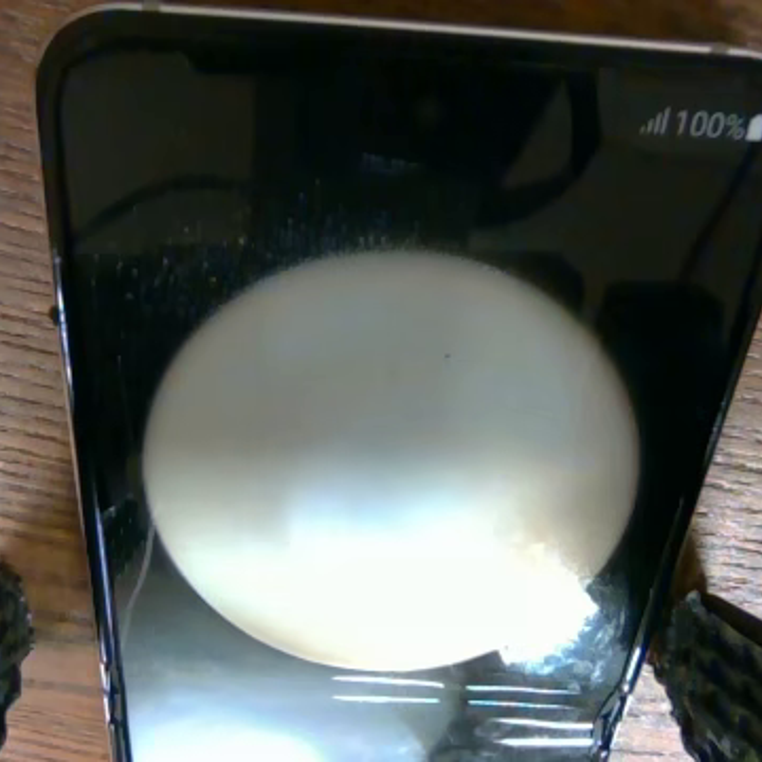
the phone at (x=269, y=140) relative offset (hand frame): left by 0.008 metres, up by 0.064 metres, forward by 0.000 metres
